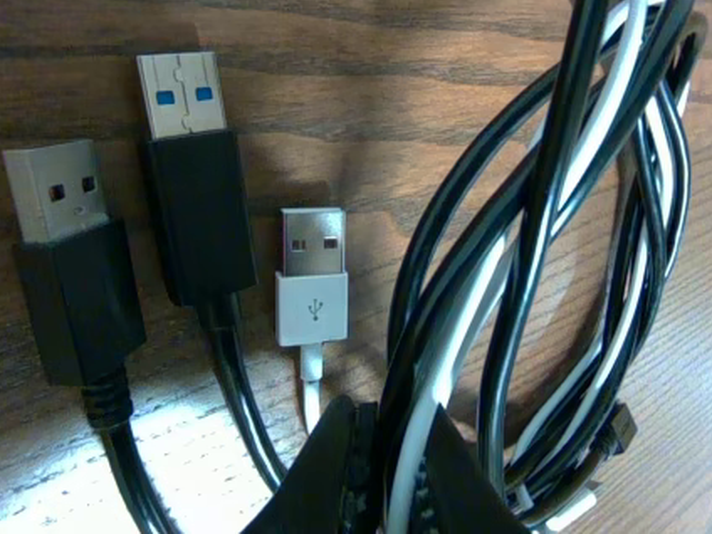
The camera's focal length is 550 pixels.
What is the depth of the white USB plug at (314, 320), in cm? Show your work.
Real size ~ 1.4 cm
Edges: (276, 320), (346, 320)
Size in the image = 346 - 276 = 70 px
Depth = focal length * real size / size in the image = 550 * 1.4 / 70 = 11.0 cm
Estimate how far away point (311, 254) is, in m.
0.105
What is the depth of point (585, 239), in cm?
16.5
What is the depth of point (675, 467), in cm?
23.8
